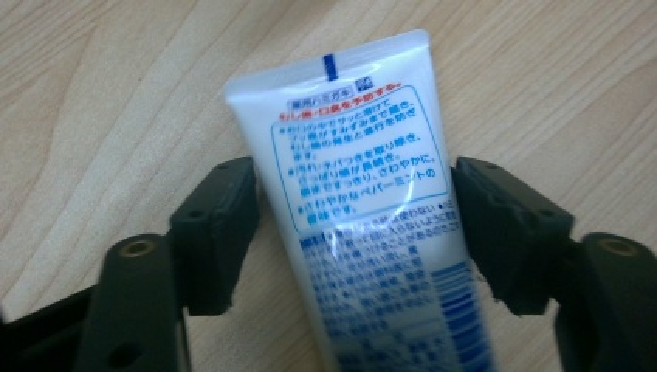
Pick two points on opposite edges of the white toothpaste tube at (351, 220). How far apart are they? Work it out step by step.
True size: about 4.7 cm
Endpoints: (283, 234), (454, 200)
Apparent size = sqrt((454 - 283)^2 + (234 - 200)^2) = 174 px
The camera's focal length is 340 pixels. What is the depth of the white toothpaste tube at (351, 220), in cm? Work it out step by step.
Depth = focal length * true size / apparent size = 340 * 4.7 / 174 = 9.2 cm
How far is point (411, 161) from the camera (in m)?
0.091
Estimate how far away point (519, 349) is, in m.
0.108
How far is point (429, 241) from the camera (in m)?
0.087
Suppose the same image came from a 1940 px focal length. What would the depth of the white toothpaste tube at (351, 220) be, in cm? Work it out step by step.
Depth = focal length * true size / apparent size = 1940 * 4.7 / 174 = 52.4 cm
